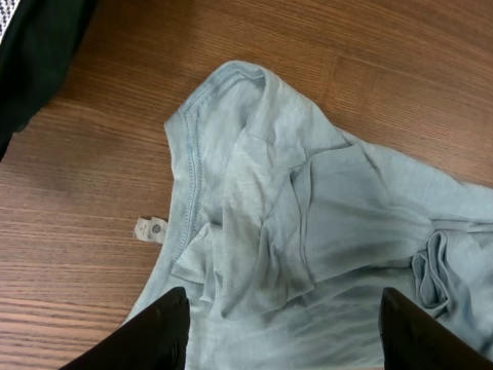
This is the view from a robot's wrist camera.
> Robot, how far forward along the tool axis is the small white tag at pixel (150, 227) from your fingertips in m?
around 0.131 m
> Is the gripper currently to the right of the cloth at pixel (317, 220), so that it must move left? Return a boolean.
false
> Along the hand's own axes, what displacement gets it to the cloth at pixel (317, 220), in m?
right: 0.026 m / down: 0.077 m / forward: 0.169 m
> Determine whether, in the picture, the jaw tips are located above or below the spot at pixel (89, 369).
above
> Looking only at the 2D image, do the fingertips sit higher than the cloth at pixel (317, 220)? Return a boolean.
false
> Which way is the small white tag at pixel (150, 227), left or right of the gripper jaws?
left
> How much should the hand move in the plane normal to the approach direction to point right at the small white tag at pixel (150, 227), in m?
left: 0.098 m / down: 0.060 m
